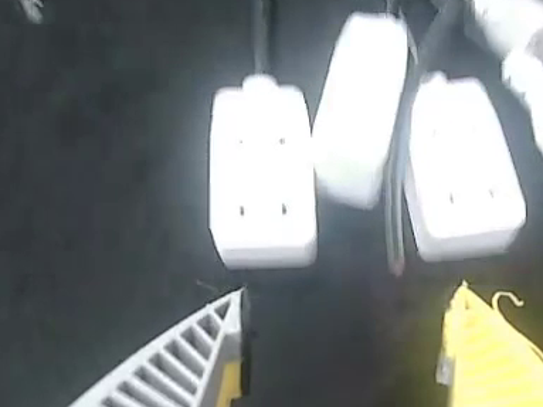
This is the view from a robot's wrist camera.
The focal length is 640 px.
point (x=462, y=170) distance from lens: 18.3 cm
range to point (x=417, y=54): 20.7 cm
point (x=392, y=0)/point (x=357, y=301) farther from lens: point (x=392, y=0)
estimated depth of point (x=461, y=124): 18.8 cm
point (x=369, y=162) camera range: 17.8 cm
